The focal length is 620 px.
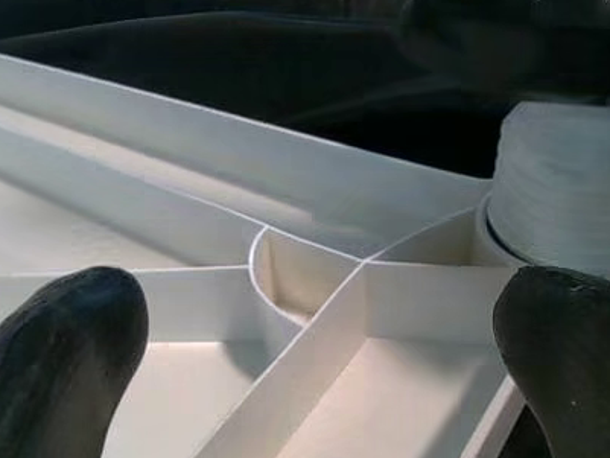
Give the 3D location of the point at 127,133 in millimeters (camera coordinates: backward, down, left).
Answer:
(-287, -45, 84)

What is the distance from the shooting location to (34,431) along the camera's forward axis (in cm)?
6.2

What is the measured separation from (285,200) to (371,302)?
0.256ft

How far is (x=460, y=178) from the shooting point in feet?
0.661

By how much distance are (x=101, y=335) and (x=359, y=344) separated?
0.108 m

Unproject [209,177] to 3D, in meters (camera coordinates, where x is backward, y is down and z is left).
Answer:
(-0.264, -0.022, 0.041)

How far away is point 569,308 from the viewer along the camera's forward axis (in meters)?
0.084

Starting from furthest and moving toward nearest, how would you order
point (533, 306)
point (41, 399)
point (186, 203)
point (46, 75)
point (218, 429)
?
point (46, 75), point (186, 203), point (218, 429), point (533, 306), point (41, 399)

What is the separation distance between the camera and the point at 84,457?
76 mm

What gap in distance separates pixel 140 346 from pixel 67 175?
0.181 metres

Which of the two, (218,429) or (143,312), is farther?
(218,429)

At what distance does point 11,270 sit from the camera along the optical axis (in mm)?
234

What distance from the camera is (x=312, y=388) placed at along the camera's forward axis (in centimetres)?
16.6

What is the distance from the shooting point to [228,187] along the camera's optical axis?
25.7cm

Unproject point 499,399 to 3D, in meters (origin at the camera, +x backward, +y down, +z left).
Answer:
(-0.150, 0.041, -0.047)

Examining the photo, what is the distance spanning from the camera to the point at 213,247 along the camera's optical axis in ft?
0.714

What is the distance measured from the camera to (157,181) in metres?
0.267

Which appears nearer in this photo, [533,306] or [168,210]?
[533,306]

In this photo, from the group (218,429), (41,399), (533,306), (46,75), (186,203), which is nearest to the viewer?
(41,399)

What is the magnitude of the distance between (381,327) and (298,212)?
0.238ft

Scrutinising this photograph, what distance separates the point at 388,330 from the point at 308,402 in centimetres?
3.3

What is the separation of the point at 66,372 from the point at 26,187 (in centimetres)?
23.3

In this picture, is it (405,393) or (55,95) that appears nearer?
(405,393)
